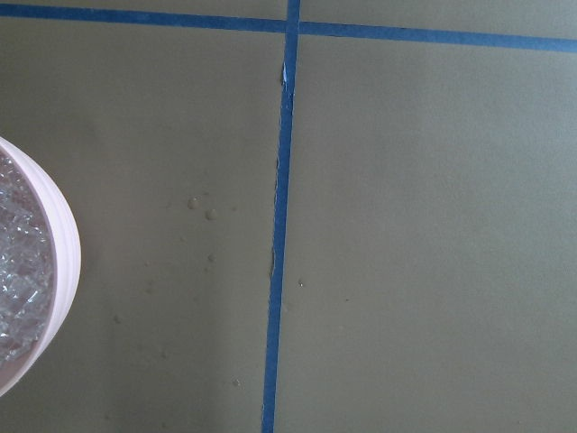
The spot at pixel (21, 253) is 4.2 centimeters above the table.
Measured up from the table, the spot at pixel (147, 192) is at 0.0 centimeters.
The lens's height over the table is 34.5 centimeters.
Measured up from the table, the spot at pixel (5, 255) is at 4.3 centimeters.
